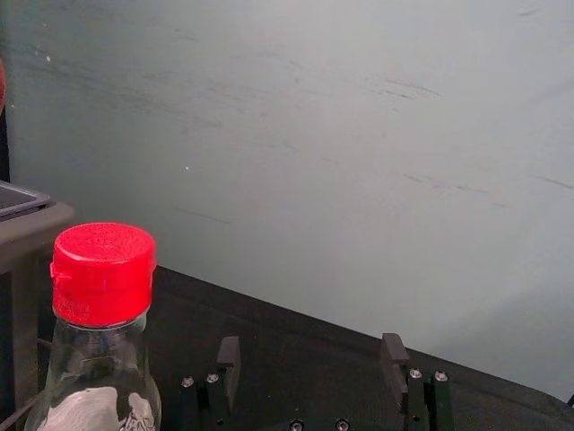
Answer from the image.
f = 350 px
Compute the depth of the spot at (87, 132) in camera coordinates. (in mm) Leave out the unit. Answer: 724
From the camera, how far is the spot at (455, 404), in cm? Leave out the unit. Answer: 32.7
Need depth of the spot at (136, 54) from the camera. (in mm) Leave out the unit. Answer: 657
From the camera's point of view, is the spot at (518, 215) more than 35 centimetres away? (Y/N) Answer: Y
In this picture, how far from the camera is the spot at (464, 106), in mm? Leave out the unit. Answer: 575
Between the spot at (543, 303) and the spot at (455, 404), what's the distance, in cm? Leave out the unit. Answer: 44.5
